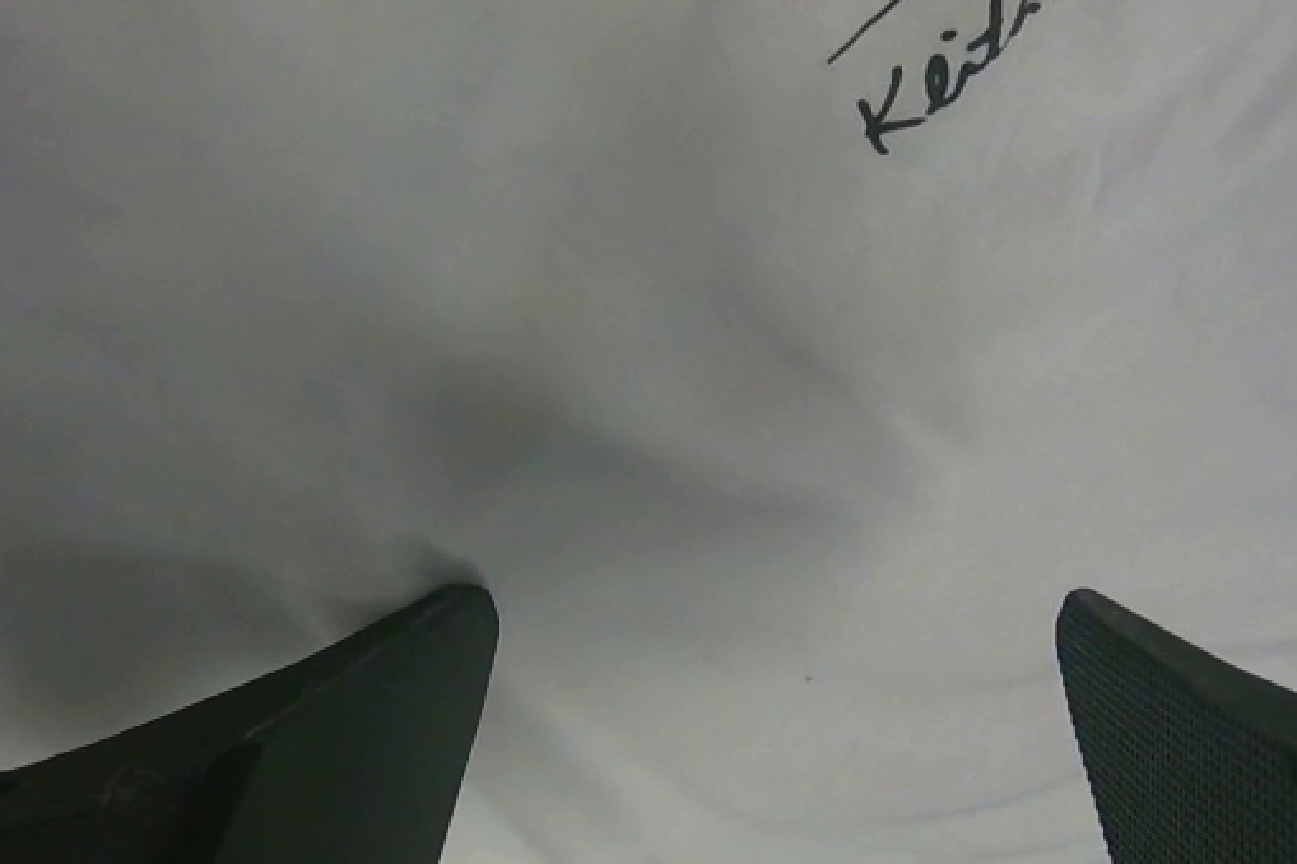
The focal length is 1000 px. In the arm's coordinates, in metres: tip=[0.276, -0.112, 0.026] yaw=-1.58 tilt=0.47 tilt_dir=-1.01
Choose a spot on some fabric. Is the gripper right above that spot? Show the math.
Fabric: at (449, 225)
Spot straight below the gripper: (725, 549)
Error right in the picture: about -0.033 m
Error up in the picture: about 0.060 m
Picture right, in the arm's axes = (cos(yaw), sin(yaw)) = (cos(-1.58), sin(-1.58)) = (-0.009, -1.000)
Picture up, in the arm's axes = (-sin(yaw), cos(yaw)) = (1.000, -0.009)
Move = error right * picture right + error up * picture up = -0.033 * (-0.009, -1.000) + 0.060 * (1.000, -0.009) = (0.060, 0.032) m
Goal = tip + move = (0.276, -0.112) + (0.060, 0.032) = (0.336, -0.080) m
Distance to move = sqrt(0.060^2 + 0.032^2) = 0.068 m
Lined up (within 0.02 m)? 0.068 >= 0.02, so no
